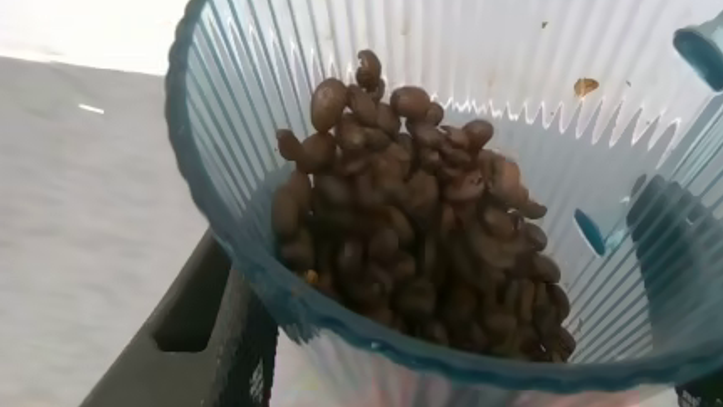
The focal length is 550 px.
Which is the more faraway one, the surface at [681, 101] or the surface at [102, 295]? The surface at [102, 295] is the farther one.
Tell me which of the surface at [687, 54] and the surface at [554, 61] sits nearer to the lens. The surface at [687, 54] sits closer.
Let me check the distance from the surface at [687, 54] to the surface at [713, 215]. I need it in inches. They're about 1.3 inches apart.
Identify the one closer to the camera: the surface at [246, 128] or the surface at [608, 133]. It's the surface at [246, 128].
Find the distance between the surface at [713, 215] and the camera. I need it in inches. The depth is 3.8 inches.
